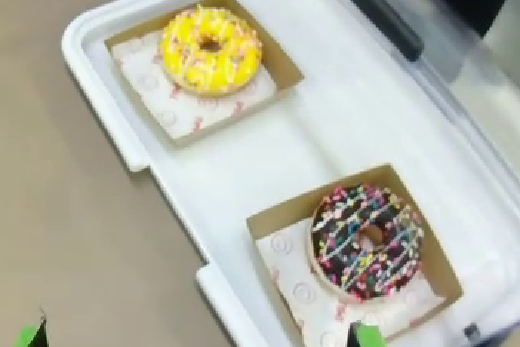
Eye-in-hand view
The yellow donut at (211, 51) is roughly 9 cm across.
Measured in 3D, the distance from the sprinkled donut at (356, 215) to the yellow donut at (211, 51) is 21 cm.
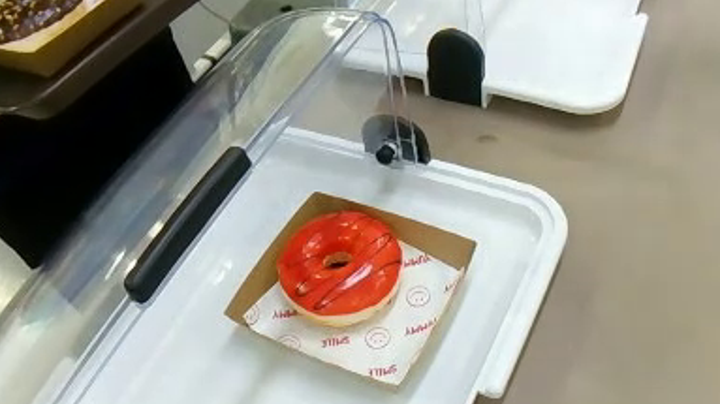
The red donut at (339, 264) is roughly 9 cm across.
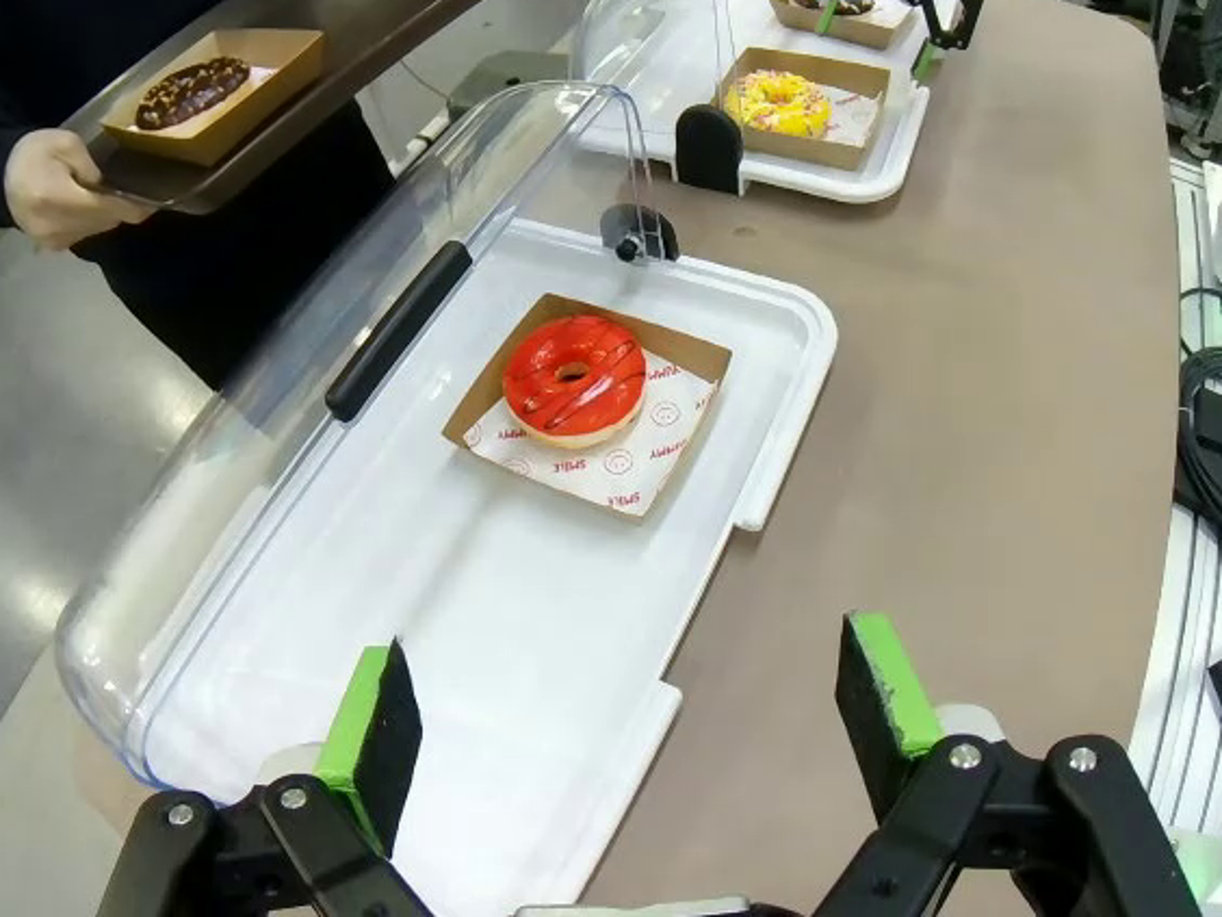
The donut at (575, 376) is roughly 9 cm across.
